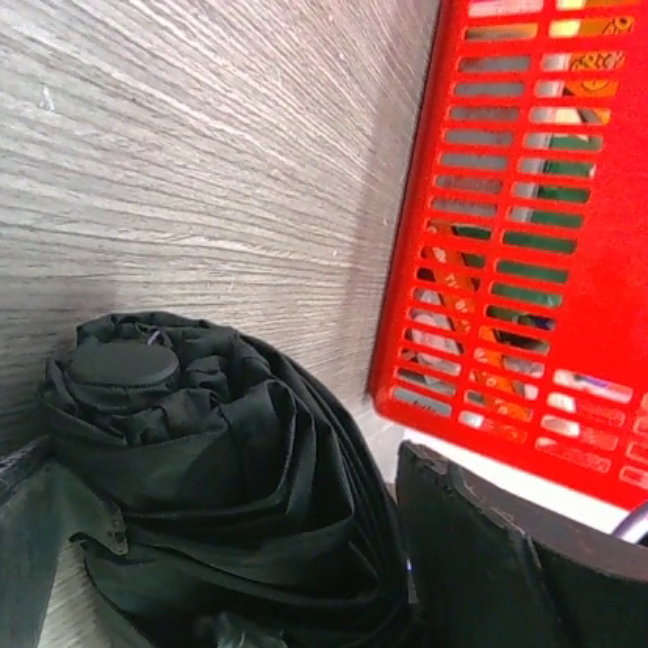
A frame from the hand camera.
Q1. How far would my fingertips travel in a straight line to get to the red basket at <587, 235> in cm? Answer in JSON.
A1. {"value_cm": 31.5}

